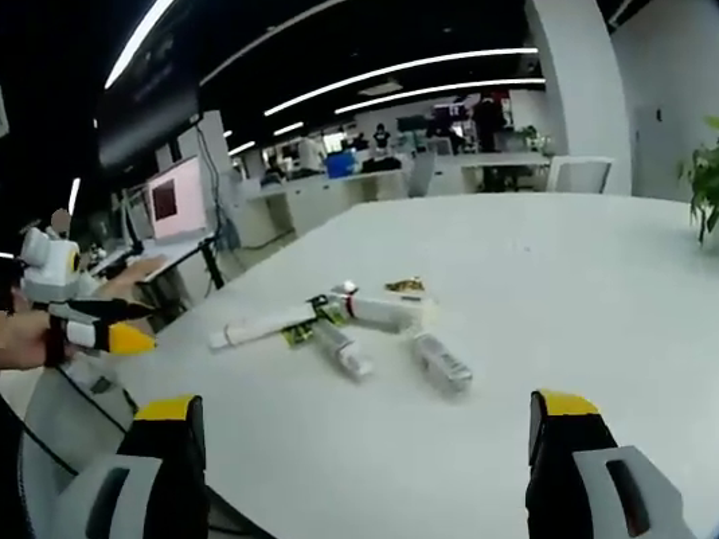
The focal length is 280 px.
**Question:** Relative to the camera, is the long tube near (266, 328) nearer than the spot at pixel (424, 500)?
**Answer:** Nope

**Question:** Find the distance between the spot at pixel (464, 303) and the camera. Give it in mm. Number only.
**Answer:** 417

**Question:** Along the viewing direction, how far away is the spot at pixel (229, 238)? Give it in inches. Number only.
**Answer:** 160.3

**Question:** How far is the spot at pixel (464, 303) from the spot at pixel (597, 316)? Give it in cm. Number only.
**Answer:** 21.2

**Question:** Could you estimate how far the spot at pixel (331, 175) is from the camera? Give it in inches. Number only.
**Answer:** 115.0

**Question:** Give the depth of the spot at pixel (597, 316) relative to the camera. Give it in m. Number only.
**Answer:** 0.292

